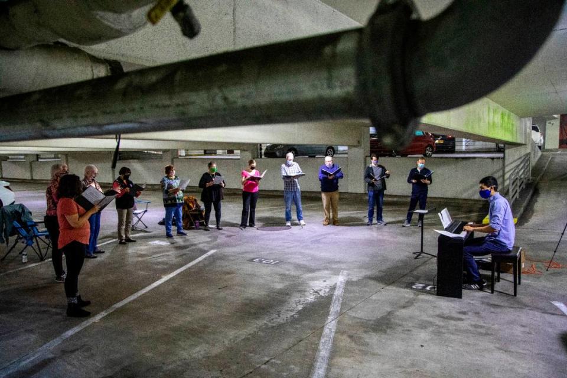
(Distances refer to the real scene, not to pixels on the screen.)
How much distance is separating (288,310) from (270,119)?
12.8 ft

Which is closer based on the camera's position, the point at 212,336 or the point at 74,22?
the point at 74,22

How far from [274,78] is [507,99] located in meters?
11.7

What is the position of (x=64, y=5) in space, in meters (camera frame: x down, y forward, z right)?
(-1.06, 2.41, -1.27)

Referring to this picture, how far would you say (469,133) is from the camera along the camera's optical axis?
10.9m

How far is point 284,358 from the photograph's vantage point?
403cm

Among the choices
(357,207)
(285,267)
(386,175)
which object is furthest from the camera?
(357,207)

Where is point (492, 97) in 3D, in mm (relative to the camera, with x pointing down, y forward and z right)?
(-2417, 11031, 5546)

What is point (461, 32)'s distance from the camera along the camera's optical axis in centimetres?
129

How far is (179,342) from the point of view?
4.41 m

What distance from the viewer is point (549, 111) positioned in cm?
1398

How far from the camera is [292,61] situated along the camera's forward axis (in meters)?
1.67

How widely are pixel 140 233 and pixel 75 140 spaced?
248 inches

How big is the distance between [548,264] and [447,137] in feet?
55.8

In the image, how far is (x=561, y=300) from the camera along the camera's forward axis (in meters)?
5.53

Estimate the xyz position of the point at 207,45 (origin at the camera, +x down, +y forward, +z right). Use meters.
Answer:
(-1.42, 4.14, -0.75)

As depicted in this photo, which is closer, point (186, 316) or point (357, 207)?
point (186, 316)

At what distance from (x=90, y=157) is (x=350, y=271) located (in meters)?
27.3

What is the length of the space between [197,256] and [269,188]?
1400cm

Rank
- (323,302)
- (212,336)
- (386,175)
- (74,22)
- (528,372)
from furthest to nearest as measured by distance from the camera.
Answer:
1. (386,175)
2. (323,302)
3. (212,336)
4. (528,372)
5. (74,22)

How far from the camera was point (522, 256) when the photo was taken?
22.6 feet

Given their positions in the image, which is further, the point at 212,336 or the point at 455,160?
the point at 455,160

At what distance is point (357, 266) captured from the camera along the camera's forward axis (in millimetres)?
7355
